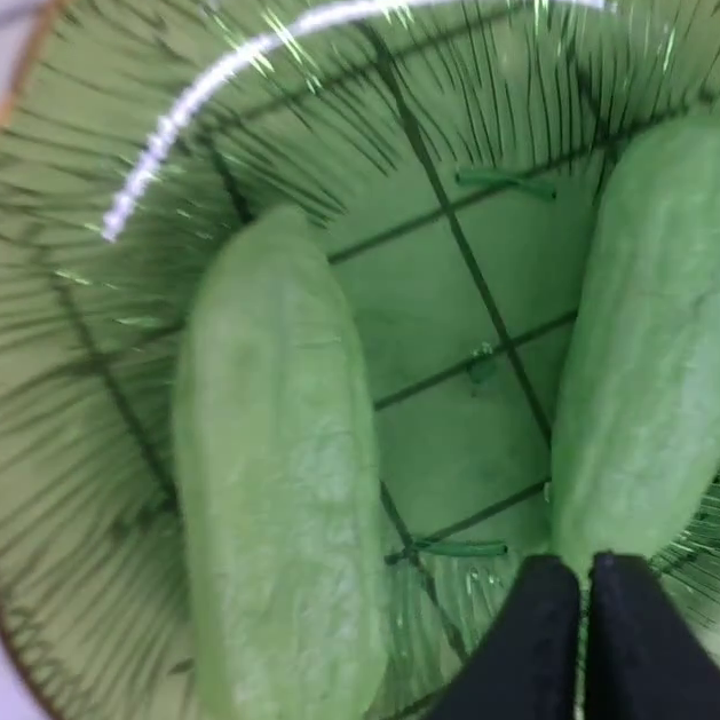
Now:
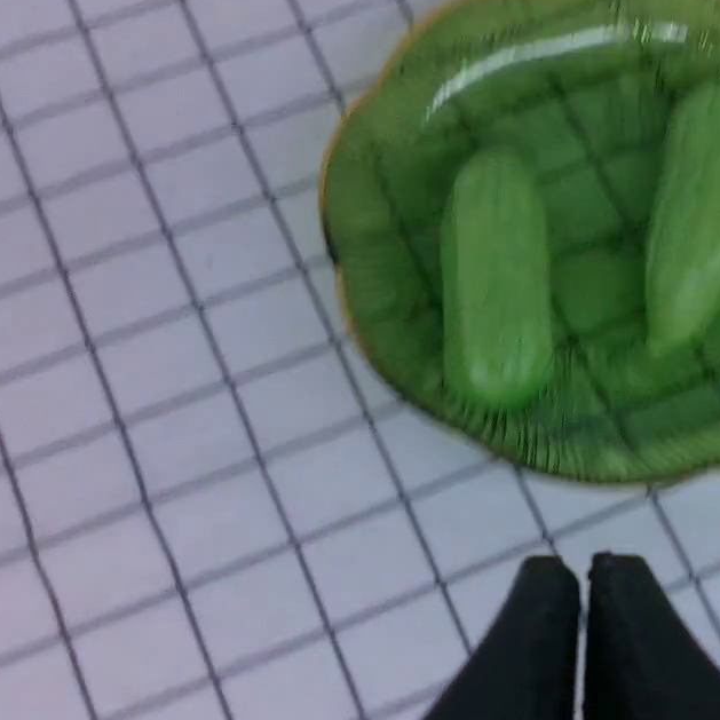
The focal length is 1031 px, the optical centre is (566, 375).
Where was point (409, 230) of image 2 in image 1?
[118, 345]
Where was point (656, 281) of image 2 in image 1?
[570, 472]
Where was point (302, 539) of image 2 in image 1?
out of view
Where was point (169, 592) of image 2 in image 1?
out of view
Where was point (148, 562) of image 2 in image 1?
out of view
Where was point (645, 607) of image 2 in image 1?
on the gripper
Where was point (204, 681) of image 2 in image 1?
out of view
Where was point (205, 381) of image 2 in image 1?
out of view
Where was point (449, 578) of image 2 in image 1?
out of view
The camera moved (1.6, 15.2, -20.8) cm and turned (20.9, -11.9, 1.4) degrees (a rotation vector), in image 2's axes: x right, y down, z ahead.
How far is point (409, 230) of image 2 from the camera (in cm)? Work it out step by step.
In image 1: (118, 345)
Lens distortion: small
With the camera's turn undone = (118, 345) rotated by (-20.9, 11.9, -1.4) degrees = (343, 734)
Parallax in y = 734 - 230 = 504 px
Pixels from centre = 734 - 375 = 359 px
Depth = (focal length * move down - pixels from centre * move ahead) / parallax = (1031 * 15.2 - 359 * (-20.8)) / 504 = (15671.2 - (-7467.2)) / 504 = 23138.4 / 504 = 45.9 cm
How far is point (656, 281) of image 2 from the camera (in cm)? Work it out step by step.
In image 1: (570, 472)
Lens distortion: small
With the camera's turn undone = (570, 472) rotated by (-20.9, 11.9, -1.4) degrees = (811, 890)
Parallax in y = 890 - 281 = 609 px
Pixels from centre = 890 - 375 = 515 px
Depth = (focal length * move down - pixels from centre * move ahead) / parallax = (1031 * 15.2 - 515 * (-20.8)) / 609 = (15671.2 - (-10712)) / 609 = 26383.2 / 609 = 43.3 cm
